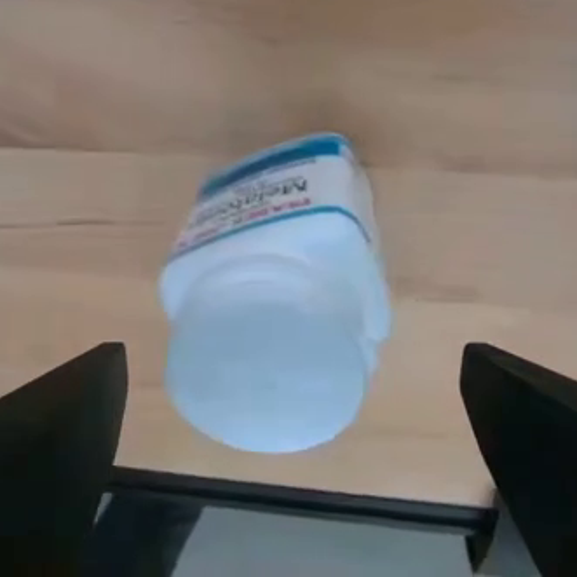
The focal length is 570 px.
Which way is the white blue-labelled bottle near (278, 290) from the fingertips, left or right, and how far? left: 0.005 m
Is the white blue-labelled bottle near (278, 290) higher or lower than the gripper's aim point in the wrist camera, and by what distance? up: 0.017 m
